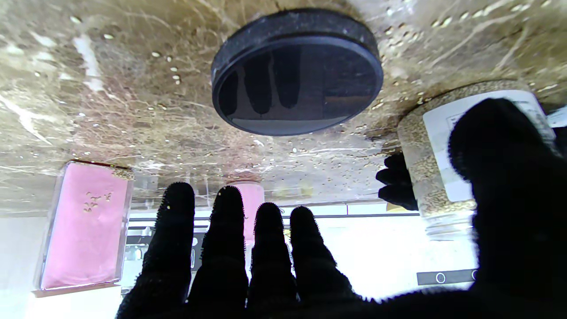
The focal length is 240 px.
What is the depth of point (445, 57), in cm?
12.7
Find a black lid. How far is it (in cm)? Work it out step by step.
Location: (298, 76)
Edge pixels: (212, 88), (378, 55)
Size in pixels = √((378 - 212)² + (88 - 55)²) = 169 px
True size ≈ 7.6 cm
Depth = focal length · true size / size in pixels = 240 · 7.6 / 169 = 10.8 cm
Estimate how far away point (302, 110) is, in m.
0.139
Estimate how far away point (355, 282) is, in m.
0.662
